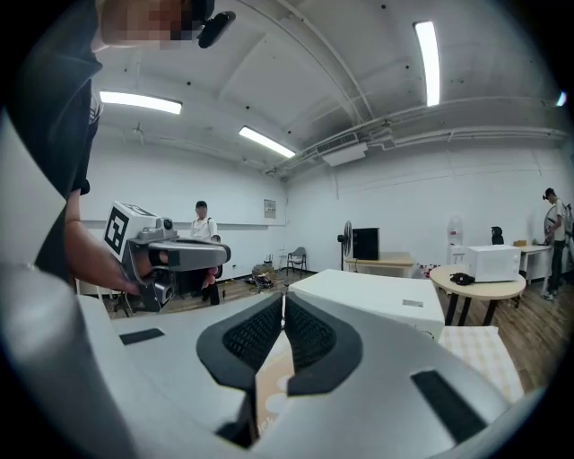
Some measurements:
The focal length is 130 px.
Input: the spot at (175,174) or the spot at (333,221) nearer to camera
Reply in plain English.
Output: The nearer to the camera, of the spot at (175,174) and the spot at (333,221), is the spot at (175,174).
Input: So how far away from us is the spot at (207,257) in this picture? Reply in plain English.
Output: The spot at (207,257) lies at roughly 0.15 m from the camera.
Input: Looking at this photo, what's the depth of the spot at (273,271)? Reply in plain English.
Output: The estimated depth of the spot at (273,271) from the camera is 3.62 m.
